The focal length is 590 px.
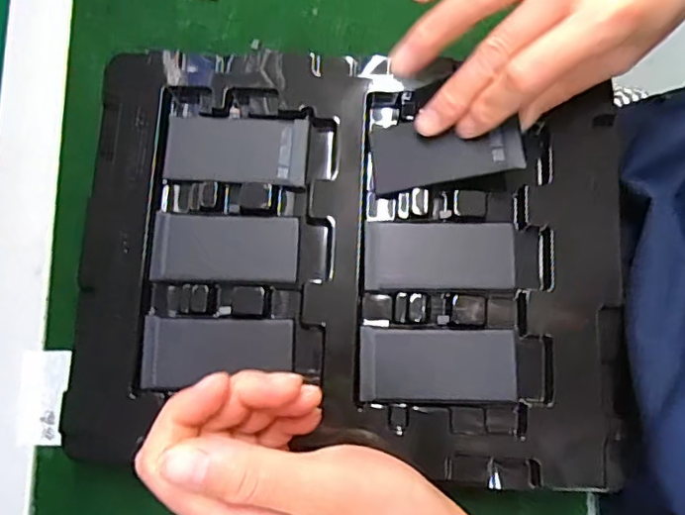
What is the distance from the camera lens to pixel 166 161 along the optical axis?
0.321 m

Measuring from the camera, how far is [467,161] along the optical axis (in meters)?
0.299

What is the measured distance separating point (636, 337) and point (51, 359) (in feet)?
1.005

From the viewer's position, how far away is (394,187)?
0.312 metres

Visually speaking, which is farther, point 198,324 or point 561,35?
point 198,324

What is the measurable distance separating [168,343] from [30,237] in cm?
11.8

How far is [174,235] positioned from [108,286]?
44 mm

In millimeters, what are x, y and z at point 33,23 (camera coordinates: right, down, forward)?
(-194, -147, 371)

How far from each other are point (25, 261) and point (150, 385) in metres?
0.116

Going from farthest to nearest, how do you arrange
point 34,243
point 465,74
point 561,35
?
point 34,243 → point 465,74 → point 561,35

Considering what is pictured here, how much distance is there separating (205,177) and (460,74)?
0.142 meters

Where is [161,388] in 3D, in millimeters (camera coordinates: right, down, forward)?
(-91, 66, 300)

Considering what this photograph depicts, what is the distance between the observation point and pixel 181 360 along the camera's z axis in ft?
0.987

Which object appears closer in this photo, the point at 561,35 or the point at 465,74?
the point at 561,35

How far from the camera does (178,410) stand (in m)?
0.225

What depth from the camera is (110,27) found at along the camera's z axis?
37.3 centimetres

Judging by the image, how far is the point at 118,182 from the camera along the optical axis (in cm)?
32.2

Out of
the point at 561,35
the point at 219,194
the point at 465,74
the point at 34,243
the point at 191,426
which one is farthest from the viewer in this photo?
the point at 34,243

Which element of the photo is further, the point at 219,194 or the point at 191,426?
the point at 219,194

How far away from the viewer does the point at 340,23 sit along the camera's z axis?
1.196 feet

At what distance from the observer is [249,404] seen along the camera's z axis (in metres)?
0.242

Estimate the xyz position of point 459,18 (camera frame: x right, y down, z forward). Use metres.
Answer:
(0.054, -0.110, 0.273)

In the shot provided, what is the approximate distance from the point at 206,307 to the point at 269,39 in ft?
0.571
